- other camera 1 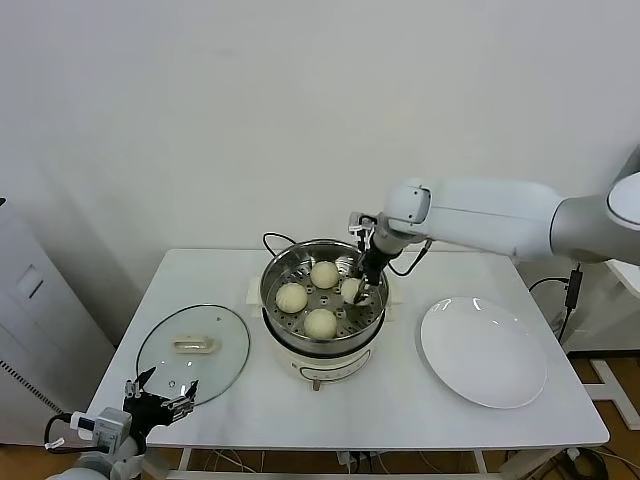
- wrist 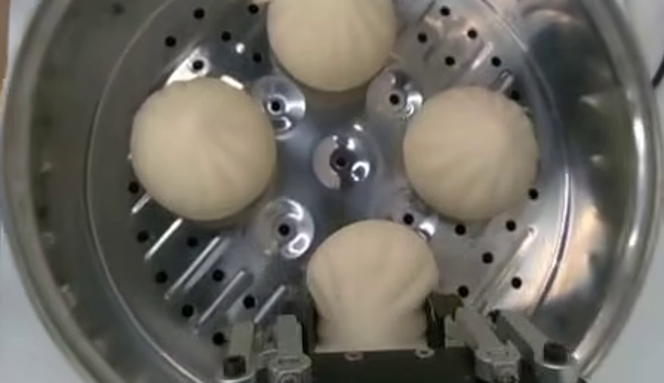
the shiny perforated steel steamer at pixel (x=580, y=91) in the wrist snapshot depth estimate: 25.3 centimetres
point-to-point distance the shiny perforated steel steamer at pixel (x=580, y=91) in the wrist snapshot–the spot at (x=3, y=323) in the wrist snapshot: 45.2 centimetres
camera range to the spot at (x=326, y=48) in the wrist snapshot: 25.1 centimetres
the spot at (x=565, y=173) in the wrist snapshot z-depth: 27.6 centimetres
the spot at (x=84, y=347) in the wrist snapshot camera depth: 19.2 centimetres
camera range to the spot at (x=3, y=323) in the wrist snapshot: 40.3 centimetres
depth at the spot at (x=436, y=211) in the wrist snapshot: 28.1 centimetres
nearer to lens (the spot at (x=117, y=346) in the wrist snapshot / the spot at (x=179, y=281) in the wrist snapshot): the spot at (x=117, y=346) in the wrist snapshot
